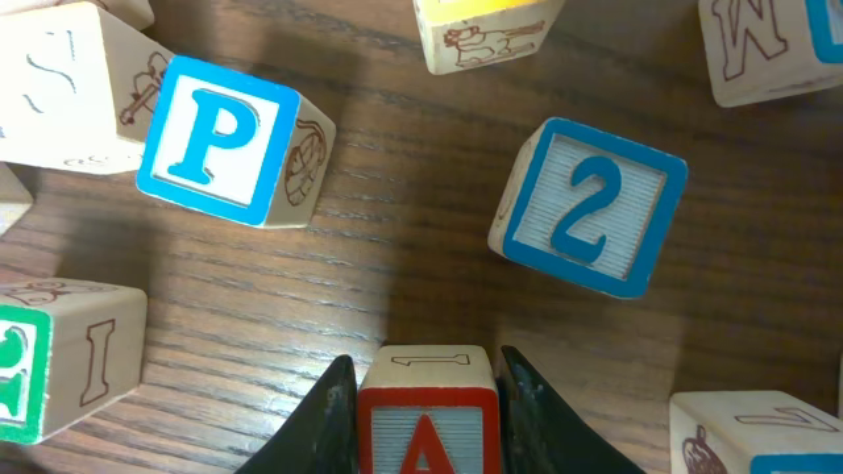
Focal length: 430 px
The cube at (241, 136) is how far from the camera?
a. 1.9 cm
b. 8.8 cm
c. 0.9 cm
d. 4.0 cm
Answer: b
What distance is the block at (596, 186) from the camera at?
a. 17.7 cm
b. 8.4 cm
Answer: b
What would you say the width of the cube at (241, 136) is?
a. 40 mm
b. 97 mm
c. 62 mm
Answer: a
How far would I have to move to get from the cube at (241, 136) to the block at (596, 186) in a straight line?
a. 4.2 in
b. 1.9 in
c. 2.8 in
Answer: c
